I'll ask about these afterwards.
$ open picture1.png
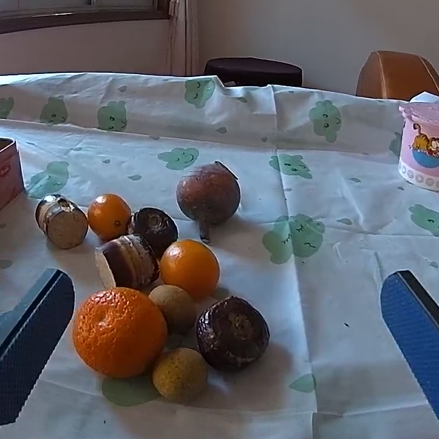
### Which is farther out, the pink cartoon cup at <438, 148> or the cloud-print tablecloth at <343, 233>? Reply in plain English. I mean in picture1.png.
For the pink cartoon cup at <438, 148> versus the cloud-print tablecloth at <343, 233>, the deeper object is the pink cartoon cup.

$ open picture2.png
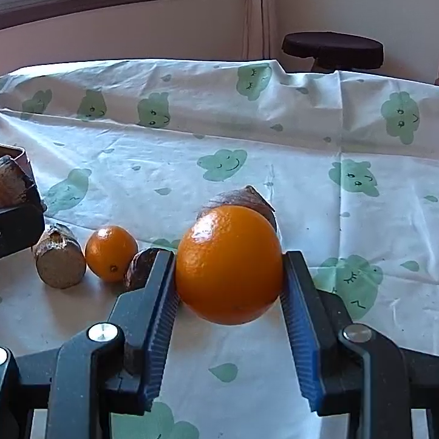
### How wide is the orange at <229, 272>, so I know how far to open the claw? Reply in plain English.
A grasp on the orange at <229, 272> requires a jaw opening of about 3.2 cm.

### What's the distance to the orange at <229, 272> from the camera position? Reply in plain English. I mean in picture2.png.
The orange at <229, 272> has a depth from the camera of 10.3 cm.

